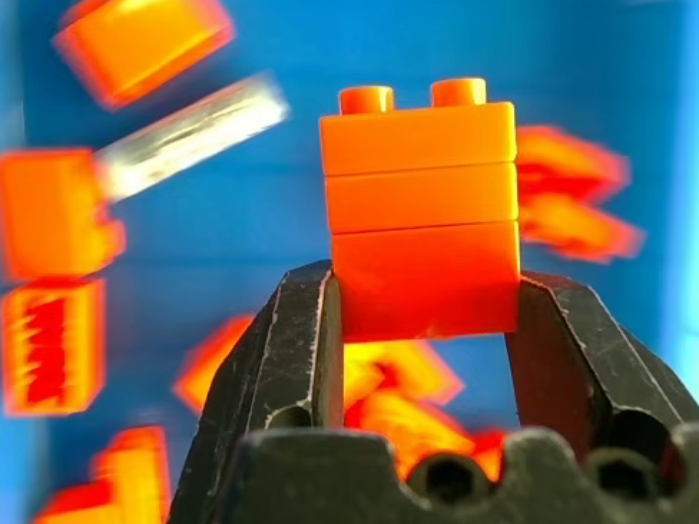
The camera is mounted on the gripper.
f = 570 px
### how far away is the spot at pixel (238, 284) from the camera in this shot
19.3 centimeters

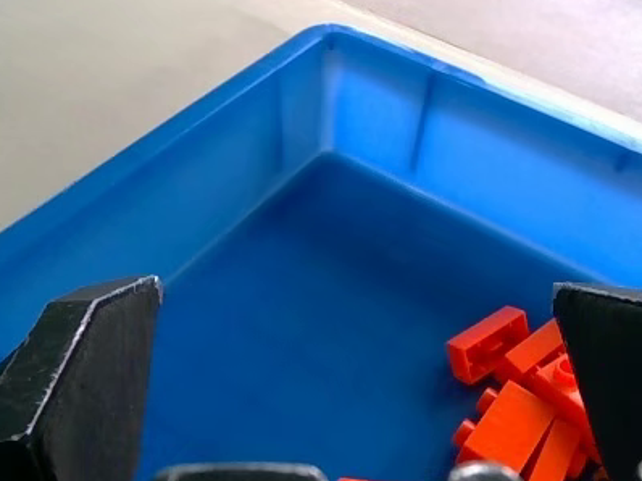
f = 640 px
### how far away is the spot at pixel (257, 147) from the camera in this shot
25.6 centimeters

